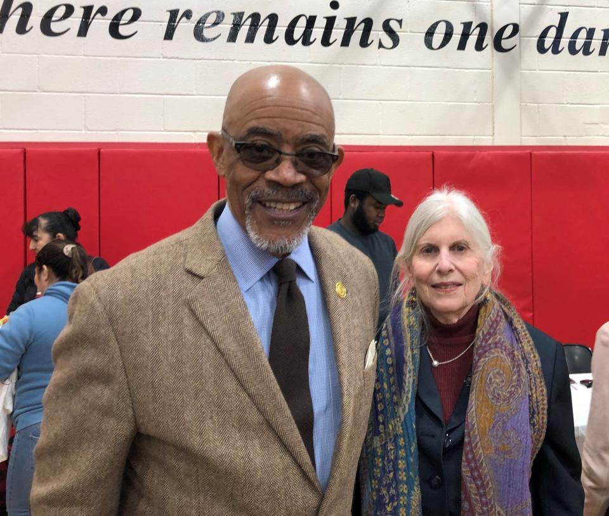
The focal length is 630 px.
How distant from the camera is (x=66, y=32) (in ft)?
14.0

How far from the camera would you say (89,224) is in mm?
4176

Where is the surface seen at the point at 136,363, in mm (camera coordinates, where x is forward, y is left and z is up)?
(1068, 287, -180)

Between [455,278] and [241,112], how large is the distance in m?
0.63

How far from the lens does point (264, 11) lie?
14.8 feet

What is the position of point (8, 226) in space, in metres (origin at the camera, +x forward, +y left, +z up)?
(4.05, 1.91, 0.20)

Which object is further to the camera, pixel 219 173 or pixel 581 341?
pixel 581 341

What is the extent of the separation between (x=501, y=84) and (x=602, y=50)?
0.89m

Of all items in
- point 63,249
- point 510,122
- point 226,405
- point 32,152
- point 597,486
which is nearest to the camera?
point 226,405

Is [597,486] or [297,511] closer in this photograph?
[297,511]

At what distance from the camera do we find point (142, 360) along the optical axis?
1.07m

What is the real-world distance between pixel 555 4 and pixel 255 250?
183 inches

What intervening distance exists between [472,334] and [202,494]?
75cm

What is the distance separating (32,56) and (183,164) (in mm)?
1267

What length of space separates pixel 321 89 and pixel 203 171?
10.2 ft

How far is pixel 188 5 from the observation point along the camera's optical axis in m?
4.41

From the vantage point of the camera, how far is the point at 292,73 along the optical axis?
118 centimetres

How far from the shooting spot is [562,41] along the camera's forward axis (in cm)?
489

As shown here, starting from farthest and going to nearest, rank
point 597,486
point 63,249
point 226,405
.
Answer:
point 63,249 > point 597,486 > point 226,405

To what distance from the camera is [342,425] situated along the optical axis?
1146 millimetres

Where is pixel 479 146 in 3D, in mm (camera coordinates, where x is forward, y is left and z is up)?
(4734, -1319, 843)

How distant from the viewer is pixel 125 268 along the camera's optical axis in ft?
3.71

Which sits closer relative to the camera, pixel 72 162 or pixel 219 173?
pixel 219 173
